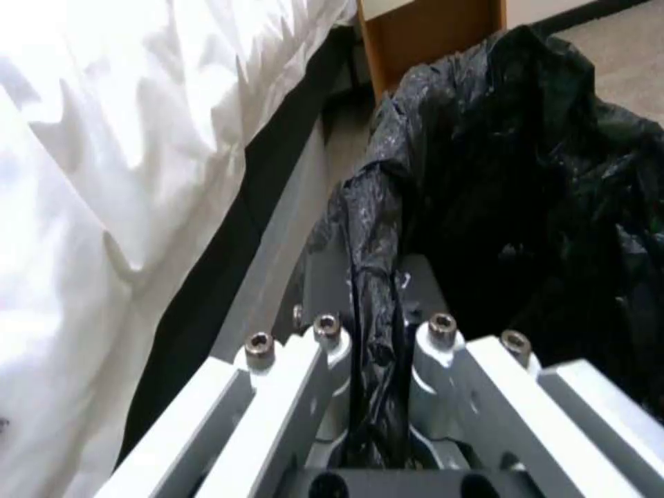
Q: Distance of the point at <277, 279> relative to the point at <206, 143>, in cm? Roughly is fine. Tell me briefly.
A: The estimated distance from the point at <277, 279> to the point at <206, 143> is 22 centimeters.
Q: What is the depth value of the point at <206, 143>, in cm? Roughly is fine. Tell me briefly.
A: Measured from the camera, the point at <206, 143> is 35 centimeters away.
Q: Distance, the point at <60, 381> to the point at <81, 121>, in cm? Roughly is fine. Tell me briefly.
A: From the point at <60, 381> to the point at <81, 121> it is 14 centimeters.
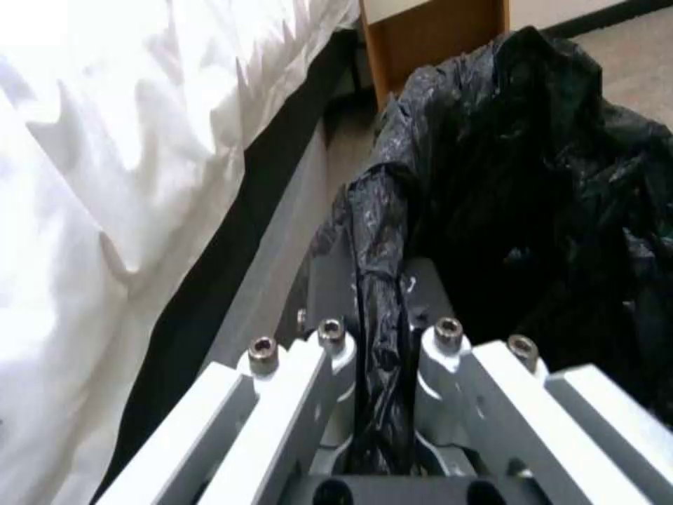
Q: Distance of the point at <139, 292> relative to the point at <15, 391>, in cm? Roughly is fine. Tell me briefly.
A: The estimated distance from the point at <139, 292> to the point at <15, 391> is 10 centimeters.
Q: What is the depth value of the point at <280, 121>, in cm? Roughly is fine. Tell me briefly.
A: Measured from the camera, the point at <280, 121> is 60 centimeters away.
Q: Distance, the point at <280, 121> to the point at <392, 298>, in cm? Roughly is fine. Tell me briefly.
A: From the point at <280, 121> to the point at <392, 298> it is 54 centimeters.
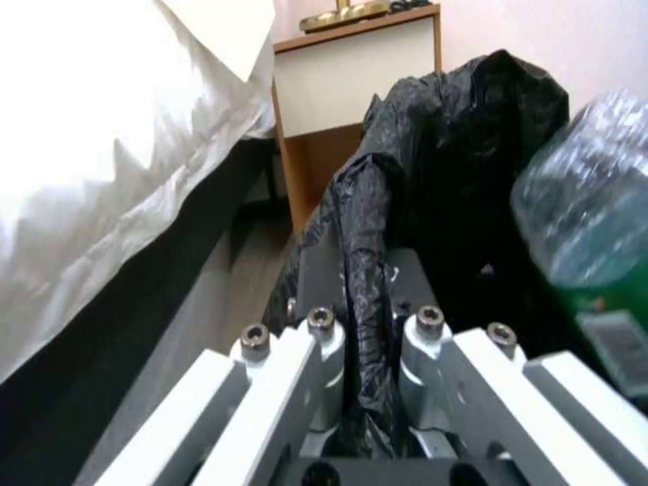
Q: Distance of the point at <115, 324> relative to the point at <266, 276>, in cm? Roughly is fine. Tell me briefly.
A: The estimated distance from the point at <115, 324> to the point at <266, 276> is 61 centimeters.
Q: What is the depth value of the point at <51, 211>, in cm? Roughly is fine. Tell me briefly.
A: Measured from the camera, the point at <51, 211> is 23 centimeters away.
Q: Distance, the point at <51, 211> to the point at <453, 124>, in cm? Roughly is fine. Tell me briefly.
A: From the point at <51, 211> to the point at <453, 124> it is 27 centimeters.
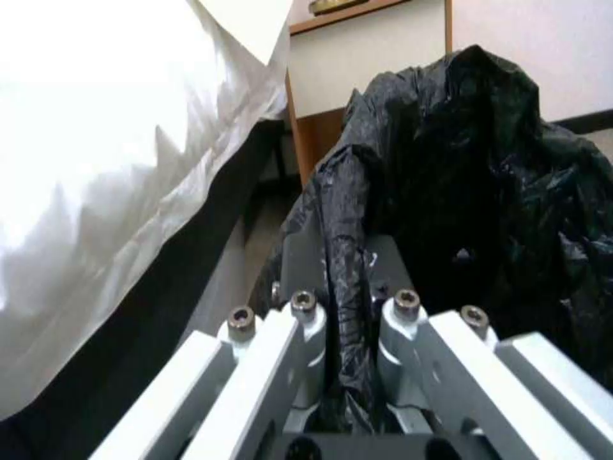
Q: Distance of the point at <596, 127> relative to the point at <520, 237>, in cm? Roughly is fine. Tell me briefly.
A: The estimated distance from the point at <596, 127> to the point at <520, 237> is 121 centimeters.
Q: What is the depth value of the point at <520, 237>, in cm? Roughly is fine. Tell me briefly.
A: Measured from the camera, the point at <520, 237> is 16 centimeters away.
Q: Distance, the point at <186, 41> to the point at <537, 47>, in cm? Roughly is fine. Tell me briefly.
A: From the point at <186, 41> to the point at <537, 47> it is 106 centimeters.
